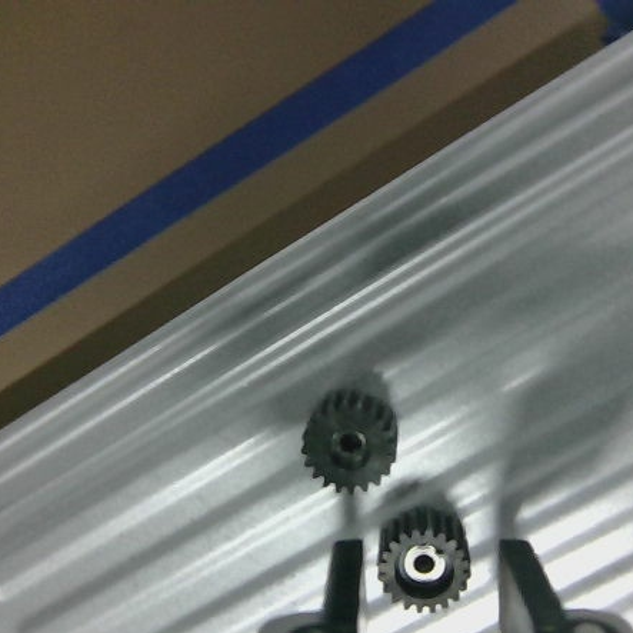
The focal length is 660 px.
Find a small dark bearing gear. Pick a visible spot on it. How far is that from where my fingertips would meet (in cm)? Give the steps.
Where the fingertips would meet: at (430, 582), depth ≈ 16.0 cm
Small dark bearing gear: at (352, 432), depth ≈ 15.0 cm
Forward = object depth − fingertip depth = 15.0 − 16.0 = -1.0 cm
Right of the fingertips ≈ -1.8 cm
Down from the fingertips ≈ -3.8 cm
Total distance = √(forward² + right² + down²) = √((-1.0)² + (-1.8)² + (-3.8)²) = 4.3 cm
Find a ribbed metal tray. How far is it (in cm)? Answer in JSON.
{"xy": [586, 299], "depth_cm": 15.0}
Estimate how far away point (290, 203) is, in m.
0.153
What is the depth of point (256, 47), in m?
0.148
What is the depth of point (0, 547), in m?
0.168
